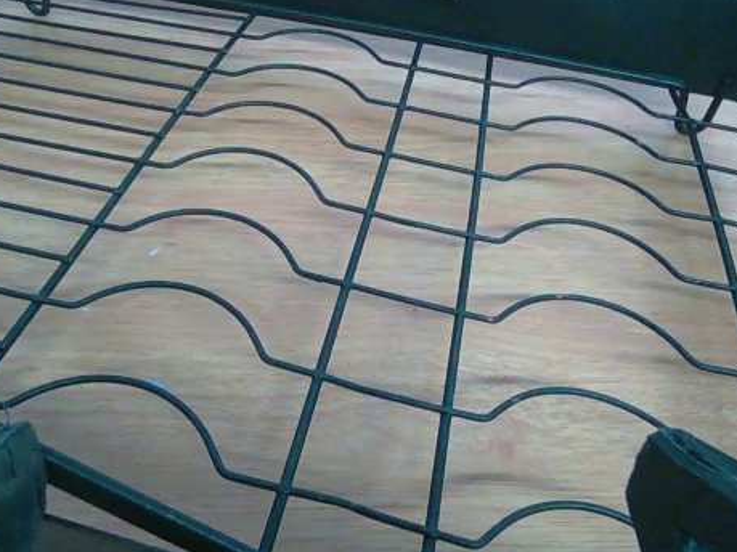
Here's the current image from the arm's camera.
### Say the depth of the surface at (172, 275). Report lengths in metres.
0.232

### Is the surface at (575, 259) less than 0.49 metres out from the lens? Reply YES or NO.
YES.

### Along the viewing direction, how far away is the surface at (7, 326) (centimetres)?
20.9

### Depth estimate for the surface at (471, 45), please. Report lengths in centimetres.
35.9

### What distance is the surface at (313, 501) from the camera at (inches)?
7.1

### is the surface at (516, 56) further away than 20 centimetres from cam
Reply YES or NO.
YES.

